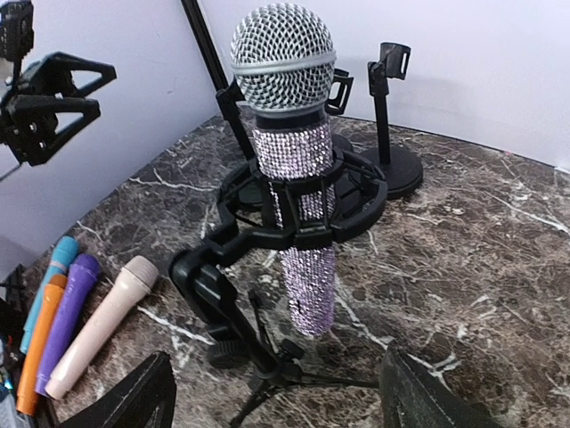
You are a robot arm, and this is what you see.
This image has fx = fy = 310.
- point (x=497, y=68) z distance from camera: 34.2 centimeters
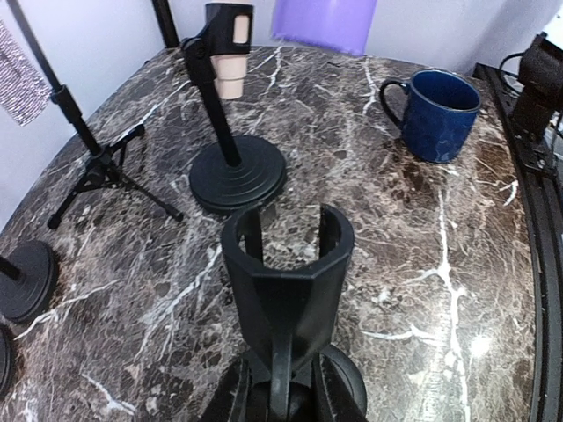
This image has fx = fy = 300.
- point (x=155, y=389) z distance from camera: 21.6 centimeters
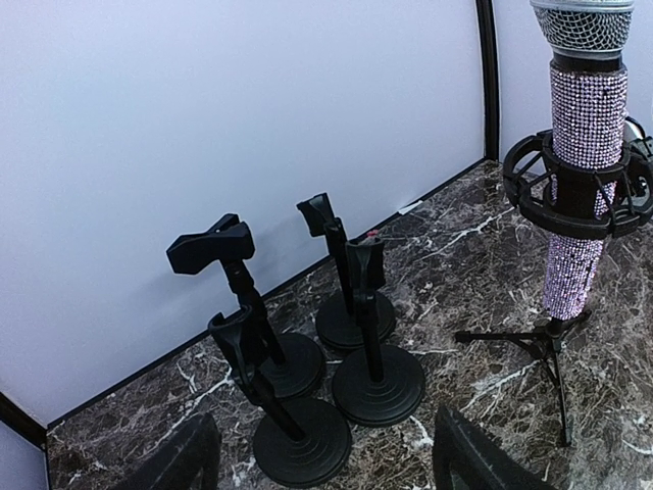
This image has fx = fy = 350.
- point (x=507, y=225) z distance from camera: 58.2 centimeters
